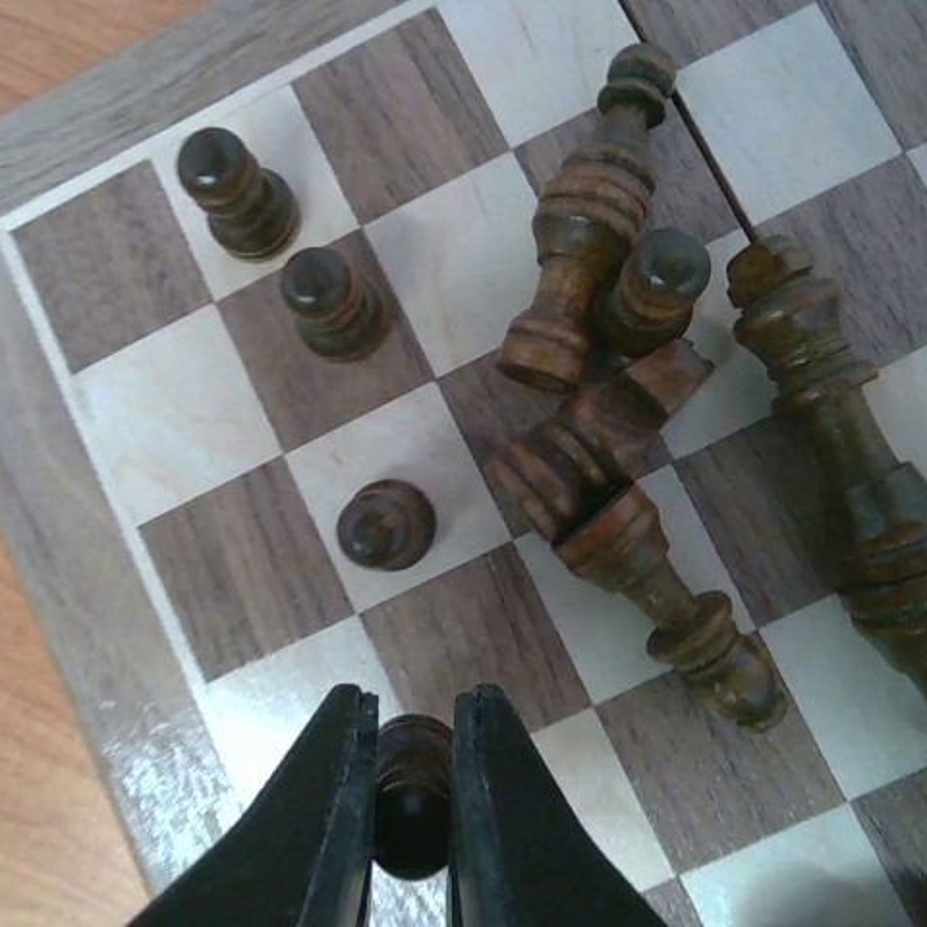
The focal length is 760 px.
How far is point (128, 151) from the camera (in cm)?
14.0
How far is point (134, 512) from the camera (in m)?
0.136
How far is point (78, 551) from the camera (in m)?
0.136
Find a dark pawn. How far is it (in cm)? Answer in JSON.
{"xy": [412, 788], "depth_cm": 8.8}
